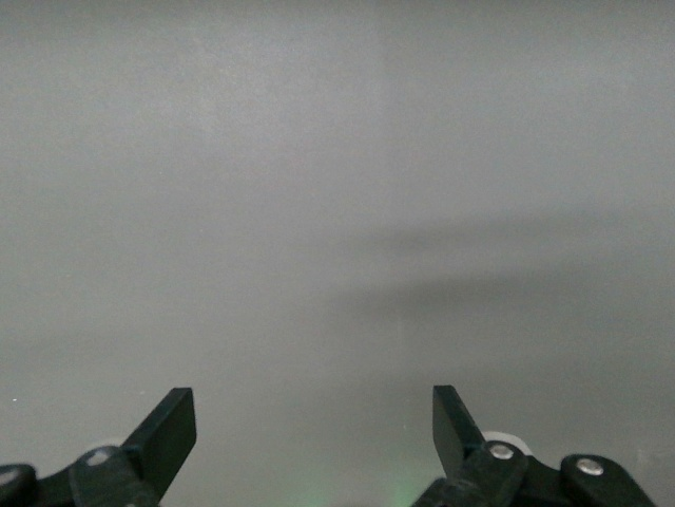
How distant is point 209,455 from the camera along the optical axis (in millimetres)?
625

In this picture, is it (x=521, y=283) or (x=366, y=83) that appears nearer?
(x=366, y=83)

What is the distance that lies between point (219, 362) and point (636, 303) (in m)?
0.588

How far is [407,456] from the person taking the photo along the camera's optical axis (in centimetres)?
62.5

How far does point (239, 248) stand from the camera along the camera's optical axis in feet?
1.768

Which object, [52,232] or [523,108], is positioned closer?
[523,108]

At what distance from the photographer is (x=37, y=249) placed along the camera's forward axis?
0.538 meters

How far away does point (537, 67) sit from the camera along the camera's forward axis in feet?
1.577

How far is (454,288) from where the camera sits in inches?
21.80

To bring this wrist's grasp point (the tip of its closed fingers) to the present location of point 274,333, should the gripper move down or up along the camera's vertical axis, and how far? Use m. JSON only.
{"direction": "down", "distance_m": 0.043}

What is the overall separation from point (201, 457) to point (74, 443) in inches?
7.66

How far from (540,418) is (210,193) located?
0.573 metres

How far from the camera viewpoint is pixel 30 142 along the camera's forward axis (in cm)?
50.2

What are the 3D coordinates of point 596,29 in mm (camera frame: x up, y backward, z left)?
(265, -470, -296)

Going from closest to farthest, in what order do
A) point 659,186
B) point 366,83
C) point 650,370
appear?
point 366,83 → point 659,186 → point 650,370

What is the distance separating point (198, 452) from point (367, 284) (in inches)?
14.66

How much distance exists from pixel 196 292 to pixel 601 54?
58.4cm

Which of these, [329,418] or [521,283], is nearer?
[521,283]

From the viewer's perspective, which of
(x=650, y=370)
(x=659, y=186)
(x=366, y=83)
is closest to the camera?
(x=366, y=83)

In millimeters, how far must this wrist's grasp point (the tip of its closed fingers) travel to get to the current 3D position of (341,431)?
491

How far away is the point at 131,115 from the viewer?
49.5 cm

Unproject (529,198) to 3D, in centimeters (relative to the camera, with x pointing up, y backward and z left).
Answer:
(7.7, -52.1, -24.2)

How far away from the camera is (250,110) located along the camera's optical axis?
0.493 m

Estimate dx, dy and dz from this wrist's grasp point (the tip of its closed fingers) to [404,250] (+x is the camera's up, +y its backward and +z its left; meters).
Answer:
(0.072, -0.375, -0.094)

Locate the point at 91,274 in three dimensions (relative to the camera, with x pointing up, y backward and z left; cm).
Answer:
(-2.2, -54.8, 33.7)

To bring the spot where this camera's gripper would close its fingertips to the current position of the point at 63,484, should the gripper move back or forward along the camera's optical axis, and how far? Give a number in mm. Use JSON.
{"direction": "back", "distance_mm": 61}

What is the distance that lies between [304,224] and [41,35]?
1.223 ft
